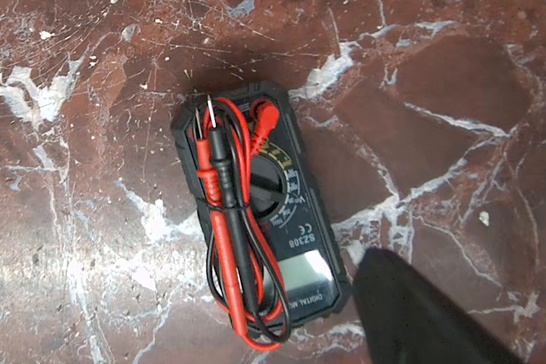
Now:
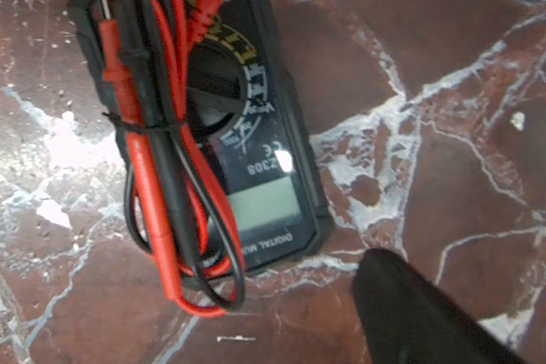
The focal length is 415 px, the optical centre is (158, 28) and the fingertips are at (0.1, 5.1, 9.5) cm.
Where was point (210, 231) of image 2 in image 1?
[265, 288]
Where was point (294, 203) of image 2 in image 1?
[322, 271]
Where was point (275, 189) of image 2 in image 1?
[309, 259]
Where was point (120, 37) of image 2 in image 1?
[212, 149]
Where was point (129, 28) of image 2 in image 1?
[218, 144]
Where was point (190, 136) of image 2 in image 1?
[251, 216]
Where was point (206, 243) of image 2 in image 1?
[263, 297]
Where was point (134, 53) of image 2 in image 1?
[220, 160]
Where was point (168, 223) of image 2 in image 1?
[237, 277]
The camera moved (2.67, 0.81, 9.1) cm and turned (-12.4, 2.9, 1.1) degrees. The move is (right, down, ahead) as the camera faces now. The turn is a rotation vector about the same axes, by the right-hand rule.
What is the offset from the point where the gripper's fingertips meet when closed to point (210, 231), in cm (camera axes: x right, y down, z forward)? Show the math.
Match in image 1: (265, 288)
Lens distortion: small, but non-square pixels can throw off triangulation
Depth by eye ≈ 14.5 cm
Right of the camera ≈ 1.8 cm
Down from the camera ≈ 6.6 cm
Offset = (right, down, depth) - fingertips = (1.8, 6.6, 14.5) - (0.1, 5.1, 9.5) = (1.7, 1.5, 5.0) cm
If I closed now, would that point be between the fingertips? no
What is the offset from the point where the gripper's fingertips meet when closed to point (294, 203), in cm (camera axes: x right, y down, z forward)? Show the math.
Match in image 1: (322, 271)
Lens distortion: small, but non-square pixels can throw off triangulation
Depth by eye ≈ 14.9 cm
Right of the camera ≈ 4.9 cm
Down from the camera ≈ 5.9 cm
Offset = (right, down, depth) - fingertips = (4.9, 5.9, 14.9) - (0.1, 5.1, 9.5) = (4.8, 0.8, 5.4) cm
If I closed now, would that point be between the fingertips? no
